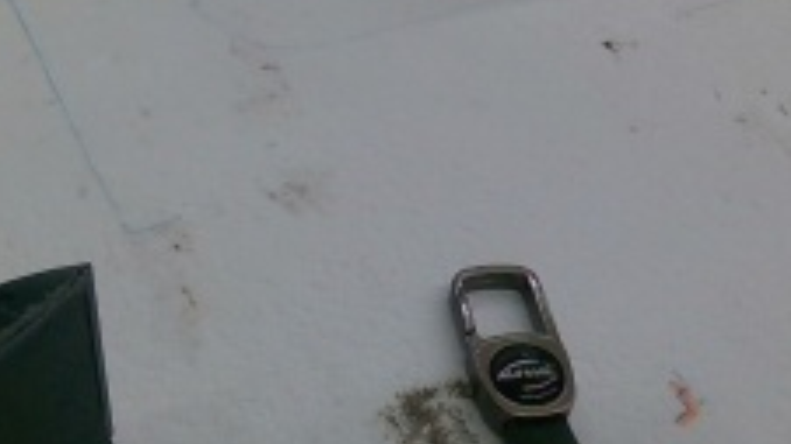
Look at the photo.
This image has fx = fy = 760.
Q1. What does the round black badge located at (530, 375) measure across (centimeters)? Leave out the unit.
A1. 1.5

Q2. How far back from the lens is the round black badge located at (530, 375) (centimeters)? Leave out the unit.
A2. 15.8

